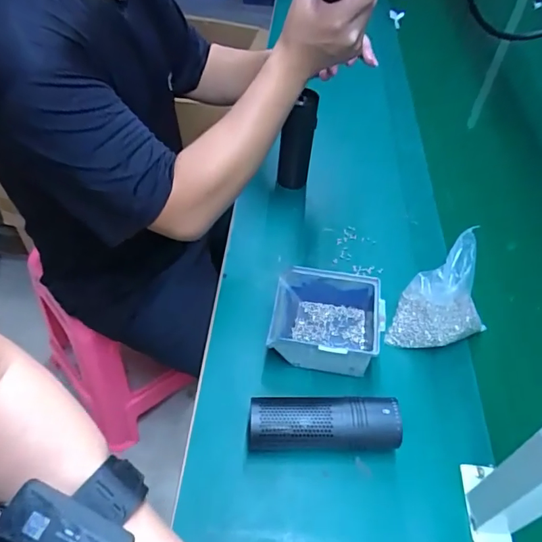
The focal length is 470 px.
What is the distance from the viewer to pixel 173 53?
800 millimetres

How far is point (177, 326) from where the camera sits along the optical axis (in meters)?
0.801

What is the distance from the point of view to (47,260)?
83.2 cm

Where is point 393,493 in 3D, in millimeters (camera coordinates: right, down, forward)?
(131, 238, 506)

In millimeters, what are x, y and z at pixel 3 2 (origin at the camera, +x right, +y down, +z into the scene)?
(-275, -276, 487)

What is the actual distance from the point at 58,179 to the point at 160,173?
134 mm

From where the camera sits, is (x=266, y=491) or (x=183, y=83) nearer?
(x=266, y=491)

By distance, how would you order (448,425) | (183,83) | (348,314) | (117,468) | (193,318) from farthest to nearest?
(183,83), (193,318), (348,314), (448,425), (117,468)

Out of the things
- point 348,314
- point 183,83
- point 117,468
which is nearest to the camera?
point 117,468

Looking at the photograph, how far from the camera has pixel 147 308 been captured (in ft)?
2.636

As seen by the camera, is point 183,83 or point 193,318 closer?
point 193,318

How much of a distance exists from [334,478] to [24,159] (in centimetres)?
53.6

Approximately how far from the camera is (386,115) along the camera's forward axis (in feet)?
4.361

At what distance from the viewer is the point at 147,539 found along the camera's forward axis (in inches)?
11.65

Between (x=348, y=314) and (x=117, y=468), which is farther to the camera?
(x=348, y=314)

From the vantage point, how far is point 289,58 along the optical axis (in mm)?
556

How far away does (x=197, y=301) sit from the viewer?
75.9 centimetres

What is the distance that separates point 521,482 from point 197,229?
42.9 centimetres

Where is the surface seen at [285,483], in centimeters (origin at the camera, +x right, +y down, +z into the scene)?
(1.5, 22.9, 50.9)

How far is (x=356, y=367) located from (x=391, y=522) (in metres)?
0.168

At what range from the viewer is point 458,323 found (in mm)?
613

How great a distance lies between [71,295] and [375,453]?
59.9cm

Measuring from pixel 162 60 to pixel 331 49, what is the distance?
0.365 metres
